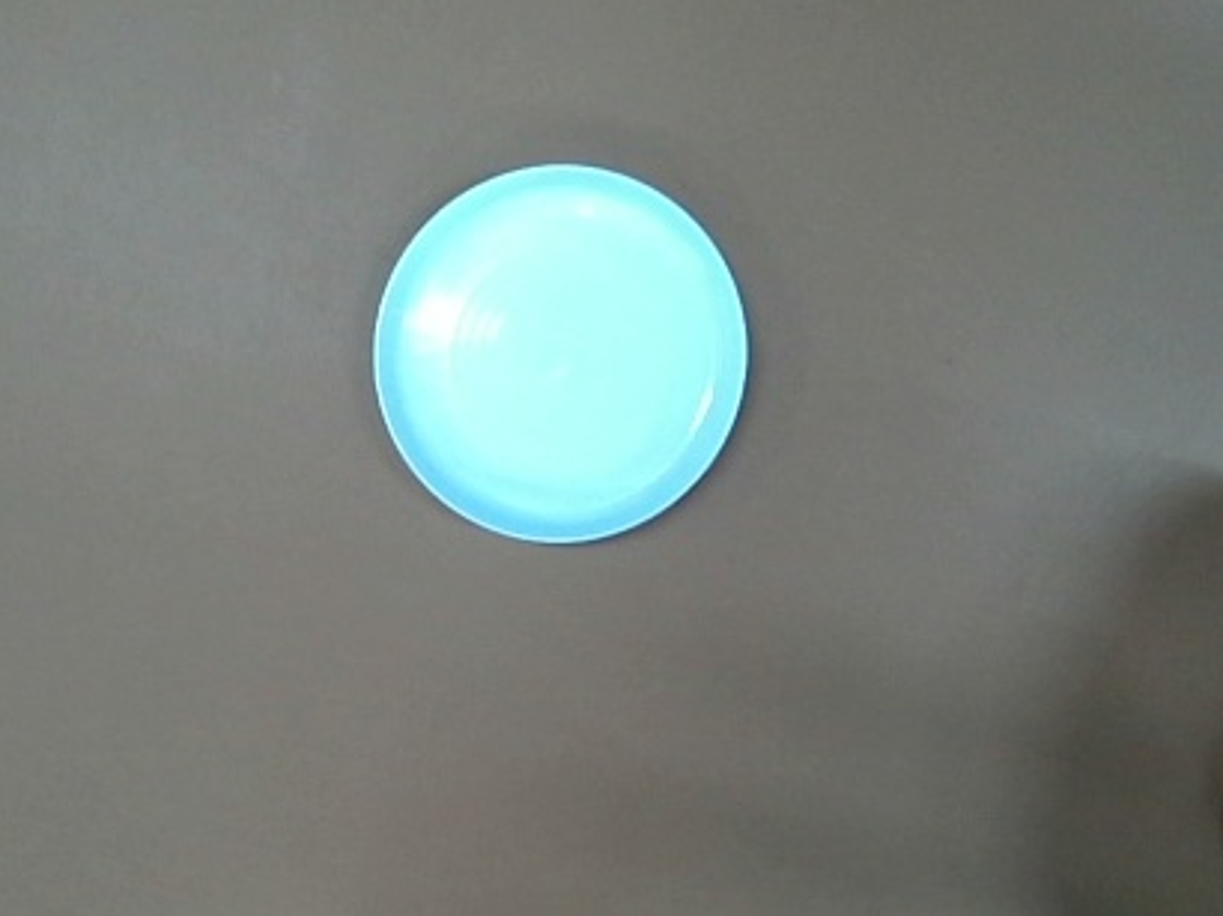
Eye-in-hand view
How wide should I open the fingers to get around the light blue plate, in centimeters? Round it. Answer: 19
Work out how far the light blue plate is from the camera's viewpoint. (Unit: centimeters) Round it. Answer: 59
